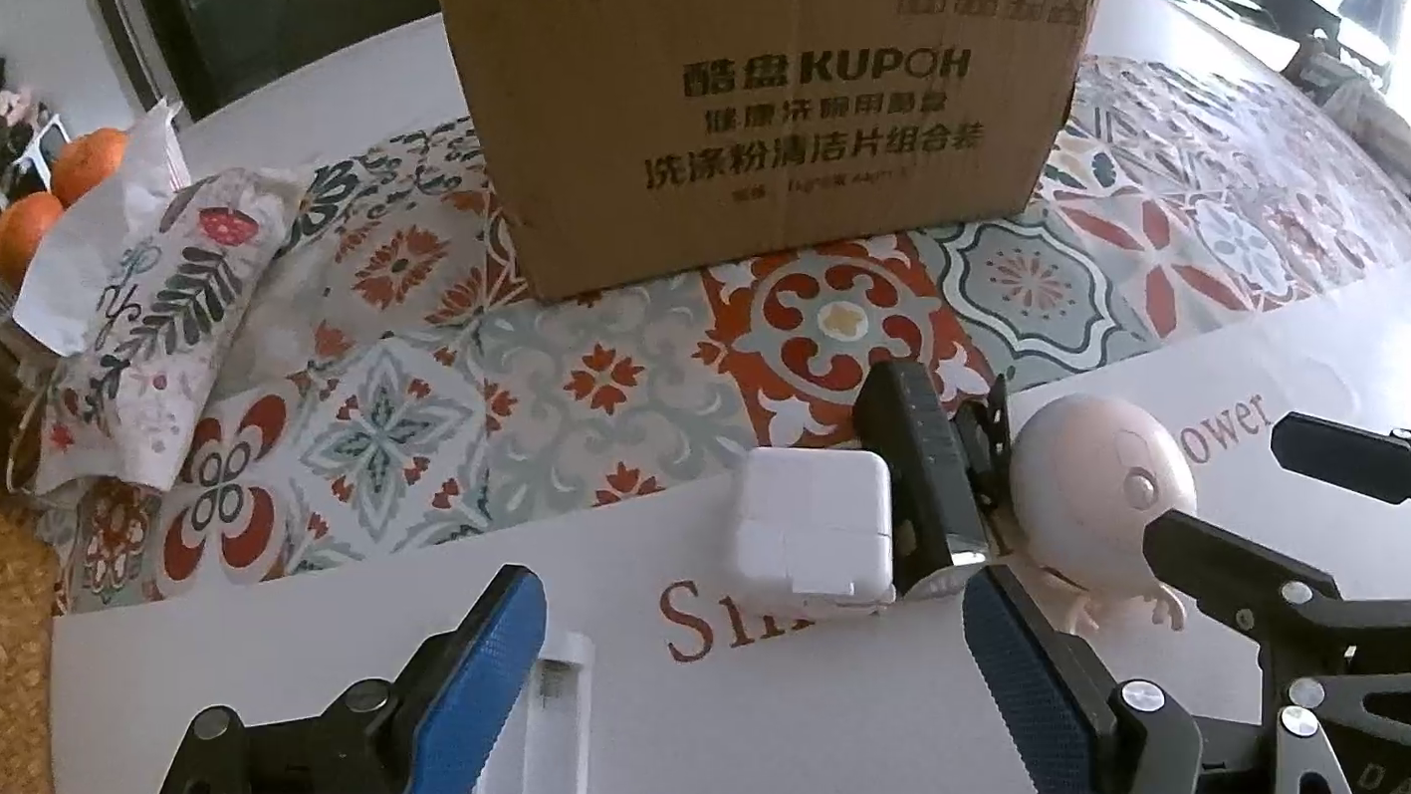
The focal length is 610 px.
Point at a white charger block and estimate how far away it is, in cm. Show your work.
Position in the image: (812, 530)
Edge pixels: (809, 616), (814, 449)
Size in the image = √((814 − 809)² + (616 − 449)²) = 167 px
Actual size ≈ 4.5 cm
Depth = focal length × actual size ÷ size in the image = 610 × 4.5 ÷ 167 = 16.4 cm
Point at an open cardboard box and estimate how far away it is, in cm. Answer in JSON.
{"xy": [772, 102], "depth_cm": 18.2}
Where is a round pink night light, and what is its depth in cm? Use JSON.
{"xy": [1105, 520], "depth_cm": 15.4}
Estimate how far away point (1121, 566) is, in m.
0.15
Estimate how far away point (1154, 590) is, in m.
0.15
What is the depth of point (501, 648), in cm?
9.3
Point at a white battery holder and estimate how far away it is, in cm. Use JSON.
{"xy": [533, 769], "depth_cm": 13.9}
